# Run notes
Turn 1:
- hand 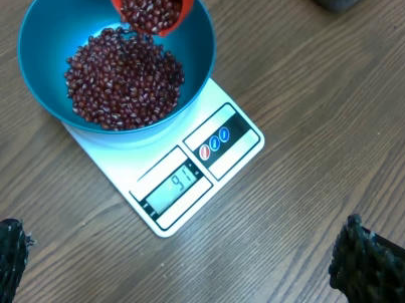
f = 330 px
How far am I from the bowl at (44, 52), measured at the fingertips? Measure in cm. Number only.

26.5

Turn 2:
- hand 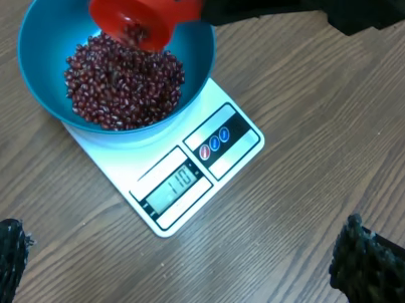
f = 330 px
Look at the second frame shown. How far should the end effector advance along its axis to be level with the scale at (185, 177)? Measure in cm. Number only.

20.1

